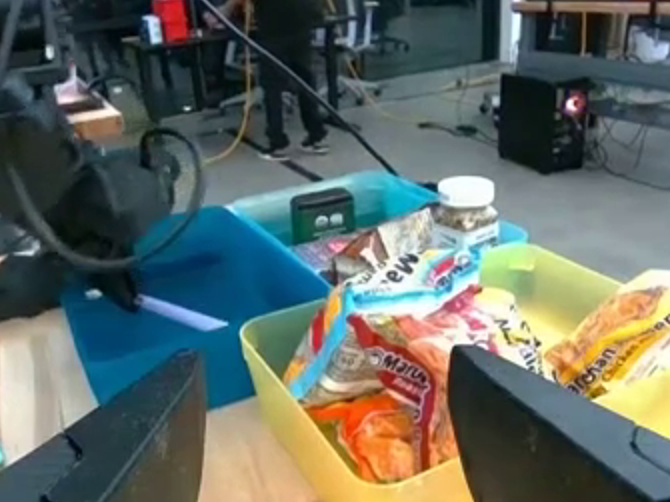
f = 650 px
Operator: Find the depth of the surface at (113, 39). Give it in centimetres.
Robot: Approximately 426.6 centimetres.
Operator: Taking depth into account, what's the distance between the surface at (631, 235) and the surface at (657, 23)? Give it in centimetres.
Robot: Looks like 117.8 centimetres.
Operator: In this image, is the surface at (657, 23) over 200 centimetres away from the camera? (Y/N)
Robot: Y.
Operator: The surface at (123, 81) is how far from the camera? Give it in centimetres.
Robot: About 437.1 centimetres from the camera.
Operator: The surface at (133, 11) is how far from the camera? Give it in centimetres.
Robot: The surface at (133, 11) sits about 397.5 centimetres away.
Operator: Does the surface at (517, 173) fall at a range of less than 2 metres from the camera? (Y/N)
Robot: N.
